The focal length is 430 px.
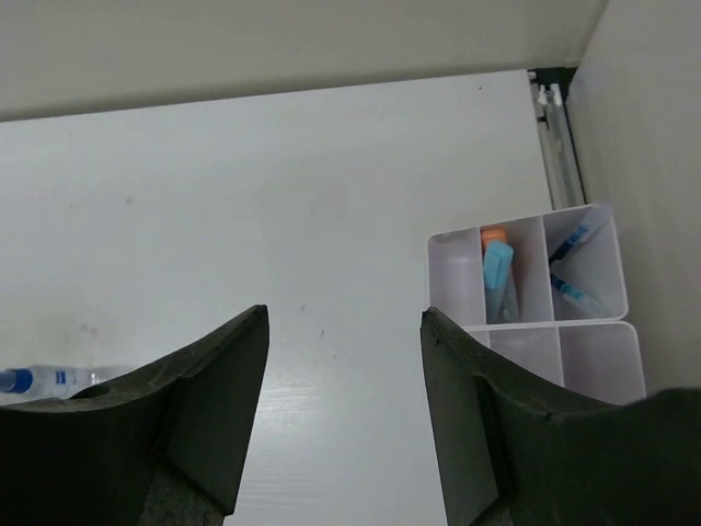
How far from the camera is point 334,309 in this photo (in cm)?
48.2

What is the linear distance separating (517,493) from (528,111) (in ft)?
1.789

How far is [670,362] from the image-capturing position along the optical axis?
1.227ft

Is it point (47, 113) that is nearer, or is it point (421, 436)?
point (421, 436)

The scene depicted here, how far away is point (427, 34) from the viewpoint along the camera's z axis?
49.2 cm

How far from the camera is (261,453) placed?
1.461ft

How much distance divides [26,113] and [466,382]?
2.515 ft

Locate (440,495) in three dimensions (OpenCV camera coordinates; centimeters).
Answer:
(7.8, 22.9, 41.5)

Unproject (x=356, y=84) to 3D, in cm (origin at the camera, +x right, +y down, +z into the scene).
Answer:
(-0.5, -23.3, 57.2)

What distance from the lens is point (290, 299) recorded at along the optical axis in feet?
1.612

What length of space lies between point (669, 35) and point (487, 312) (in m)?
0.277

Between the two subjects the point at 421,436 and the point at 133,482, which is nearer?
the point at 133,482

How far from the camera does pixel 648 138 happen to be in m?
0.391

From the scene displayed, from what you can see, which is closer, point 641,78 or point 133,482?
point 133,482

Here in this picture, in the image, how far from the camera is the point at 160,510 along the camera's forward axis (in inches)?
2.94

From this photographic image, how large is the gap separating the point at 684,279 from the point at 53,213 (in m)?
0.710

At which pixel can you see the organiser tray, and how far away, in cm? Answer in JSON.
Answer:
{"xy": [597, 367], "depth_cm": 33.2}

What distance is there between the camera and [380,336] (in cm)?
46.7
